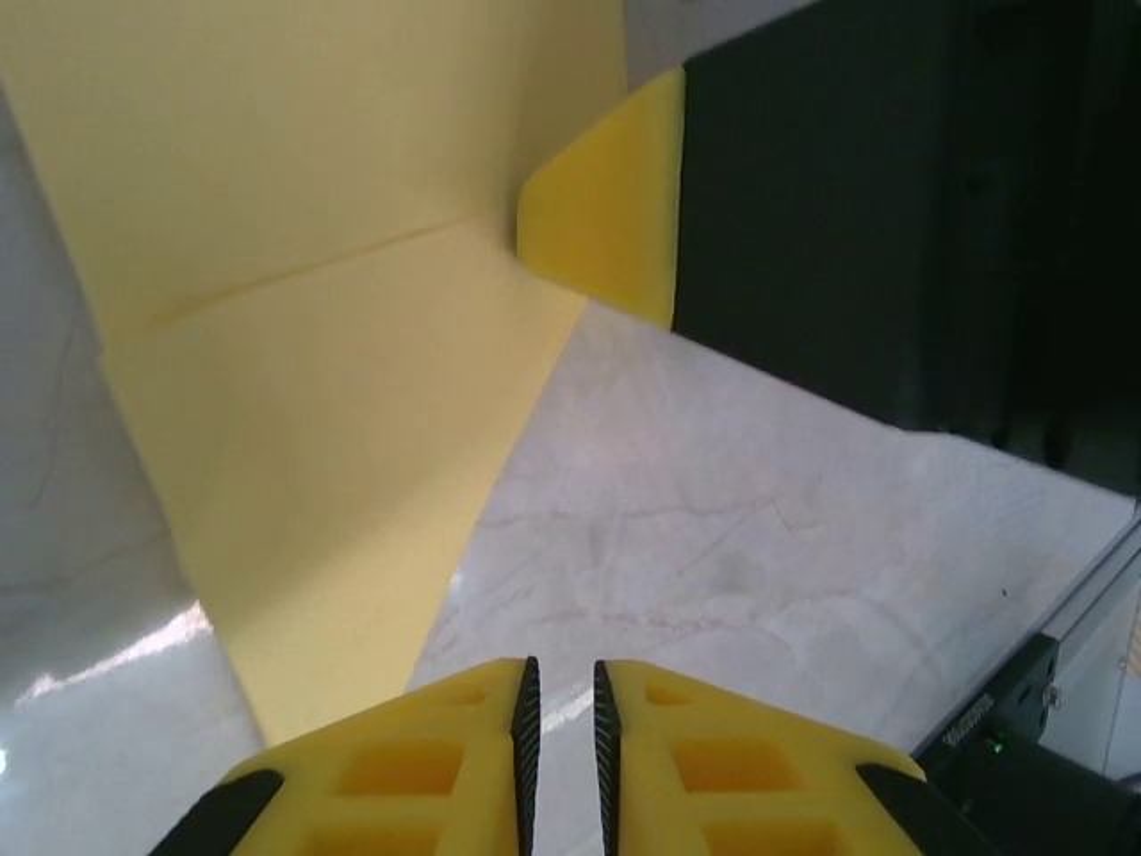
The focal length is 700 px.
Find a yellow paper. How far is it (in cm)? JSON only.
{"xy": [327, 419], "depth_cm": 11.3}
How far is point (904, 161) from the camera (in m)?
0.079
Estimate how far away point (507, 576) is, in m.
0.143
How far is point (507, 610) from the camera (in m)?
0.145
